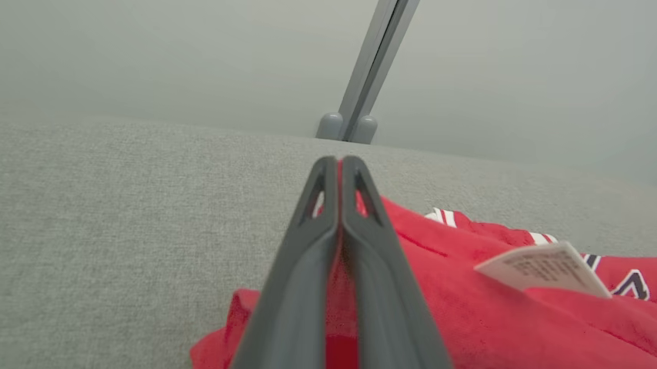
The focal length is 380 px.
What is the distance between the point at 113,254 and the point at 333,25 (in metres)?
0.458

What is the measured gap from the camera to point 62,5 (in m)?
0.460

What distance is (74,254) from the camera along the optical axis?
7.83 inches

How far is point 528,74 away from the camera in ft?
2.259

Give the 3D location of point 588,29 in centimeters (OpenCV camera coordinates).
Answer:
(48.8, -28.9, 64.6)

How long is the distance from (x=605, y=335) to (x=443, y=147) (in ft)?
1.993

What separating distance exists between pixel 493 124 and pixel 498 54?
6.19 inches

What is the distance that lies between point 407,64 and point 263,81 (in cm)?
24.6

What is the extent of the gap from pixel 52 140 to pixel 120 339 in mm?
164

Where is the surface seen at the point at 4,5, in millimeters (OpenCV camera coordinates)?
(-397, -218, 447)

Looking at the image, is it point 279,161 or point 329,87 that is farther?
point 329,87

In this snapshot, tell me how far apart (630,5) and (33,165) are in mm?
901

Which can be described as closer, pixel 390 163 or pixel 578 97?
pixel 390 163

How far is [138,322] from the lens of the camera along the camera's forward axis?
0.181 meters

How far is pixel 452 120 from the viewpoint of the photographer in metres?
0.728

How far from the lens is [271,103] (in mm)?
616

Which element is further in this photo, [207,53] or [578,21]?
[578,21]

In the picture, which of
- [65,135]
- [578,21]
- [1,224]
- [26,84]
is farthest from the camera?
[578,21]

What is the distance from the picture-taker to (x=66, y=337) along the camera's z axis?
168 mm

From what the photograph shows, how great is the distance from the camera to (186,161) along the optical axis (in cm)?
28.0

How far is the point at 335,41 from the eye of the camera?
56.7 cm

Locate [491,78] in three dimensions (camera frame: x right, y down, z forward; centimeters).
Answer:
(30.8, -19.9, 67.8)

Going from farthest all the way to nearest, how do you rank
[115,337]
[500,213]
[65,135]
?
1. [500,213]
2. [65,135]
3. [115,337]
